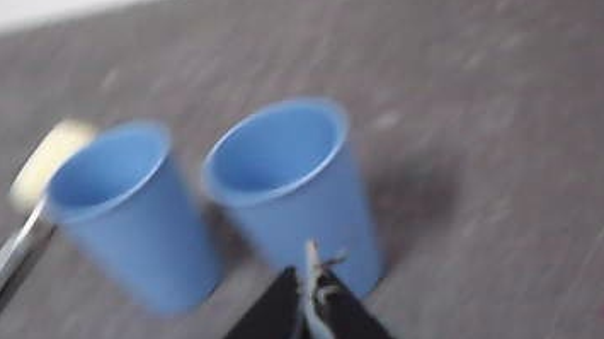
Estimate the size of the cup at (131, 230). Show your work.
True size ≈ 12.1 cm
Edge pixels: (95, 138), (164, 314)
Apparent size = √((164 − 95)² + (314 − 138)²) = 189 px
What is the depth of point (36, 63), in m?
0.923
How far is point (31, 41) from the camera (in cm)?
99.1
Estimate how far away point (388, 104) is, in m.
0.595
